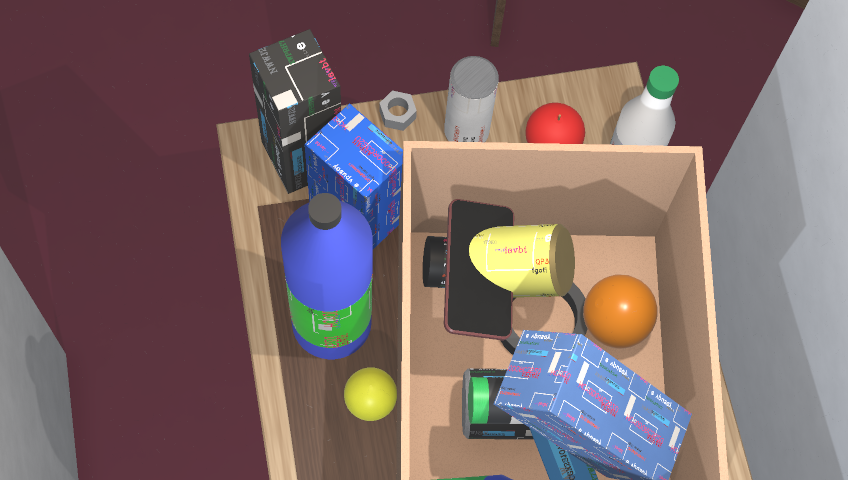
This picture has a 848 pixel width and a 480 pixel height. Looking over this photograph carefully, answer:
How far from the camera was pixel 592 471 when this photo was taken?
146.5 centimetres

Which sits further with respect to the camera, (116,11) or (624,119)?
(116,11)

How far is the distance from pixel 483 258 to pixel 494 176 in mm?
91

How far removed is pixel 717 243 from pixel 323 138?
89.6 centimetres

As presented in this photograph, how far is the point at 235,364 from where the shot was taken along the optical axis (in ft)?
7.70

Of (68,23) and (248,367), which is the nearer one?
(248,367)

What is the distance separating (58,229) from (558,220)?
1113 mm

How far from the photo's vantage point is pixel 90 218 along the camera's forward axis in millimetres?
2433

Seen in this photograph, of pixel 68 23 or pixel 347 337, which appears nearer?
pixel 347 337

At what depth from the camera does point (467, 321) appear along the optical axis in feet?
4.76

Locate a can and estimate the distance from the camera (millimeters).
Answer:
(470, 100), 1575 millimeters

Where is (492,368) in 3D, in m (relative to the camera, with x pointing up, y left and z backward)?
(-0.141, -0.075, -1.585)

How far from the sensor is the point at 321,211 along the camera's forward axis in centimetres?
131.3

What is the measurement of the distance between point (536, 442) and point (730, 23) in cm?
138.6

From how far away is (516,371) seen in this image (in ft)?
4.42

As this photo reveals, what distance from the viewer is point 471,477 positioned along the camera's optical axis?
147.1 cm

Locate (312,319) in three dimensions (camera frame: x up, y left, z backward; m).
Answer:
(-0.081, 0.113, -1.473)

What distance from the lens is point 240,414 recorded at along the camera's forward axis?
2314 millimetres
